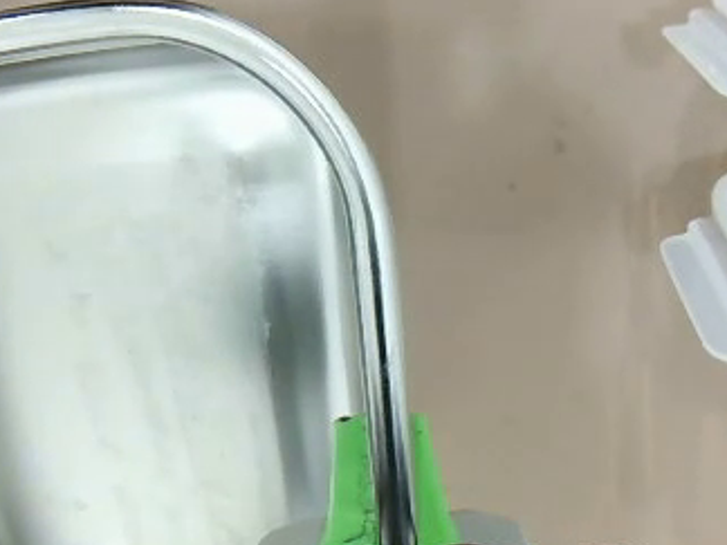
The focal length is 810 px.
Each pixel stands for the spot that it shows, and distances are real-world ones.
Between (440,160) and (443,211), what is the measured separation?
2.2 centimetres

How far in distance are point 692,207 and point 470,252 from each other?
0.333 feet

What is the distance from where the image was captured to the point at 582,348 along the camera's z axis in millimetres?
359

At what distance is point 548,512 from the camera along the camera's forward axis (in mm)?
380

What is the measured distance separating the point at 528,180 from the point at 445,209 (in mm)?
38

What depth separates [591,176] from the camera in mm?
341

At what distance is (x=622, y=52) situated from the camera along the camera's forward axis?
32.8 centimetres

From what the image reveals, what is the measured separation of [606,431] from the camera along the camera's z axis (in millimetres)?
368

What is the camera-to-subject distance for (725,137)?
1.093 ft

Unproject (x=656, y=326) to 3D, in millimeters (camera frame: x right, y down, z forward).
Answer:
(133, 24, 355)

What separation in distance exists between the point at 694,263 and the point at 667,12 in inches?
4.82

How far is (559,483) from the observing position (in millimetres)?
376

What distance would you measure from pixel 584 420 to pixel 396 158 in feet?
0.49

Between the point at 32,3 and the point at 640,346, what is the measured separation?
12.47 inches

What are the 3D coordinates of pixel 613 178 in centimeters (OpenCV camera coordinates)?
(10.8, -4.1, 34.1)

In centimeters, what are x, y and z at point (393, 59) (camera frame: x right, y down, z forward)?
(1.2, -8.9, 33.4)

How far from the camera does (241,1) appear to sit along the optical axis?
13.06 inches

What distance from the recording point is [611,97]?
0.33 metres
